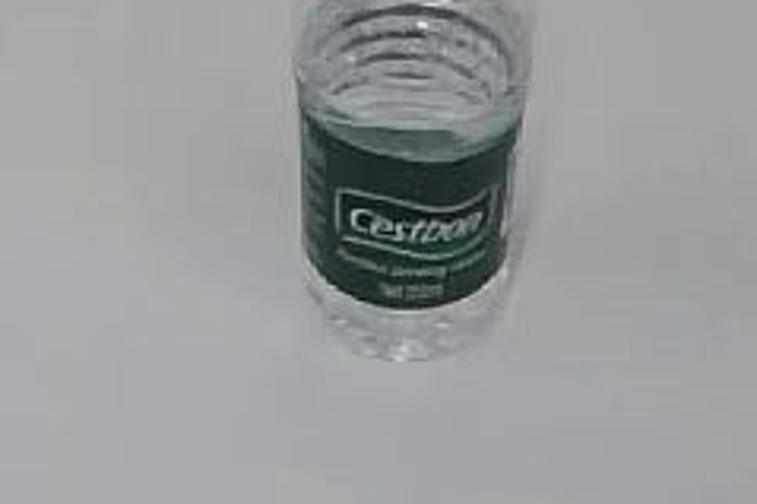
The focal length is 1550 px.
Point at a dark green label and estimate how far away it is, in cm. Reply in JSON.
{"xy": [407, 229], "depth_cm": 40.2}
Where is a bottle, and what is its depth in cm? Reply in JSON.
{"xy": [413, 4], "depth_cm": 36.5}
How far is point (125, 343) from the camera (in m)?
0.45
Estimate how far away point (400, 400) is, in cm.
43.5
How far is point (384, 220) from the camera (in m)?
0.40
